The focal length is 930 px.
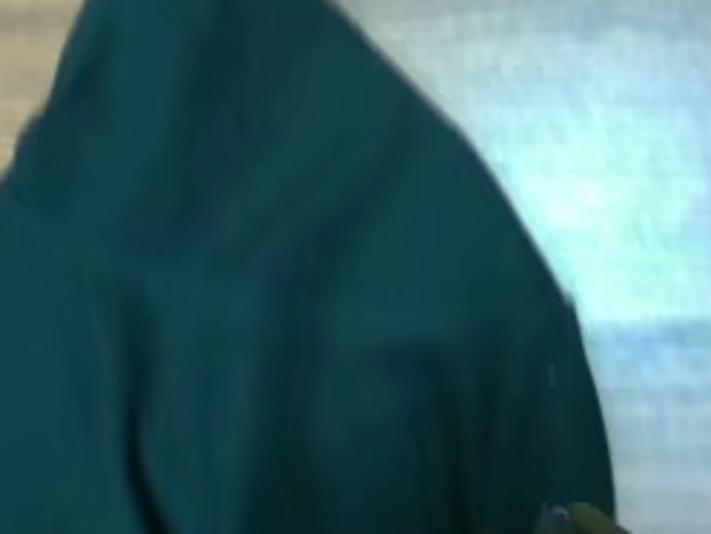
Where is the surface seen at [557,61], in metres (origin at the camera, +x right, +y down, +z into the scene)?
(0.059, -0.062, 0.288)

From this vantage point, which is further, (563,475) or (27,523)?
(27,523)

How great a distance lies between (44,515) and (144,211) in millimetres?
104

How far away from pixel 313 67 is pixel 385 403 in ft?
0.34

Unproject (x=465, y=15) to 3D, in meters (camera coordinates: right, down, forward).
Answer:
(0.033, -0.079, 0.294)

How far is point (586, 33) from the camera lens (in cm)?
28.8

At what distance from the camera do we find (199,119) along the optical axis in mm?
288

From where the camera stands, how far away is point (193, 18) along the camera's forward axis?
28.3 cm

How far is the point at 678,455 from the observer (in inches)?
10.71

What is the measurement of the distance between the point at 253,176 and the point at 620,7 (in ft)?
0.40

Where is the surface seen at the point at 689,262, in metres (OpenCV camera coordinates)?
(0.092, -0.002, 0.277)

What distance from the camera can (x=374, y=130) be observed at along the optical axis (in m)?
0.29

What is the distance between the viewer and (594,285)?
0.28 metres

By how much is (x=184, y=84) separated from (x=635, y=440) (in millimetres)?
167

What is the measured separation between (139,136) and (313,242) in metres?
0.07

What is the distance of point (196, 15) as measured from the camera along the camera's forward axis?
28.3cm

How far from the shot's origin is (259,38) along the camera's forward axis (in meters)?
0.29

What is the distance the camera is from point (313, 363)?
286 millimetres

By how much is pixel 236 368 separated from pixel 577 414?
0.10 metres
